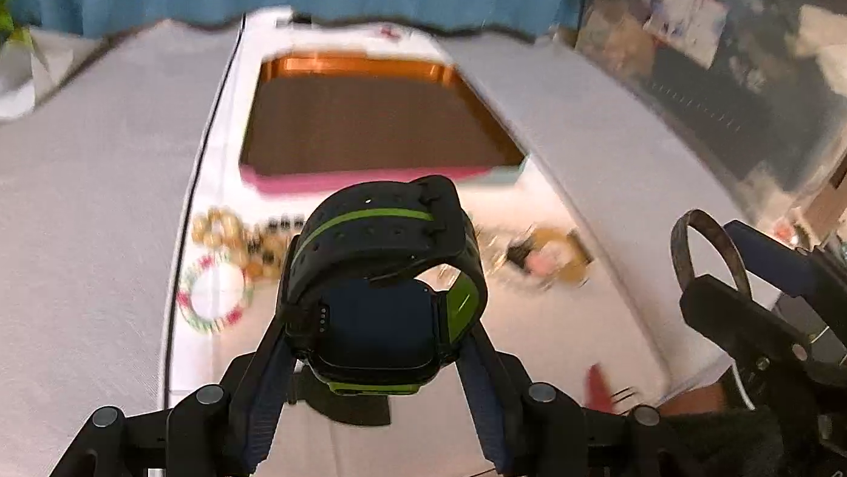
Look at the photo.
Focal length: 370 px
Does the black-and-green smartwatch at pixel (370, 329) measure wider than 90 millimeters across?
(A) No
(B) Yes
A
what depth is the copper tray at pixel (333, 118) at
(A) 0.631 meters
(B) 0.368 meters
B
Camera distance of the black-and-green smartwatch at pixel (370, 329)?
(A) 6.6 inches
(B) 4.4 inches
B
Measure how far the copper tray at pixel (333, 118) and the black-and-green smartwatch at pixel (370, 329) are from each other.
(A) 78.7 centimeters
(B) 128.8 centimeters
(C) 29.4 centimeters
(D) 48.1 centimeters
C
